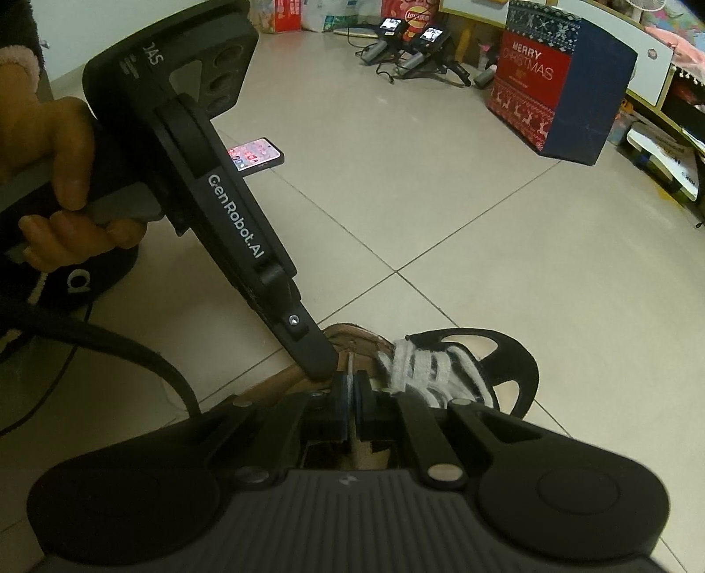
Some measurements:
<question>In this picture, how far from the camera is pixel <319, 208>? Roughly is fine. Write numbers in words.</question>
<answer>Fifteen inches.</answer>
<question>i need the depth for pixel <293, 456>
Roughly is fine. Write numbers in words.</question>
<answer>Three inches.</answer>
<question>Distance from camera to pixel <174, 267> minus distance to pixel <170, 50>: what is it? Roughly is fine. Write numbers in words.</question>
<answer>Eight inches.</answer>
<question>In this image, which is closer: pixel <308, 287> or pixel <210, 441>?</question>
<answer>Pixel <210, 441>.</answer>
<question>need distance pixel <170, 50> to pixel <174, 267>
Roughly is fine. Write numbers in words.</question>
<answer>Ten inches.</answer>
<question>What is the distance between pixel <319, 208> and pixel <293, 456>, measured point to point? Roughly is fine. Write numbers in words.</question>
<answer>Thirteen inches.</answer>
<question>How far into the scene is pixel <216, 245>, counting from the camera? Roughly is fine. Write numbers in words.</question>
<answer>Five inches.</answer>
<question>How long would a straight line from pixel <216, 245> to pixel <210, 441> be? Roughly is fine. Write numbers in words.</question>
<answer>Three inches.</answer>
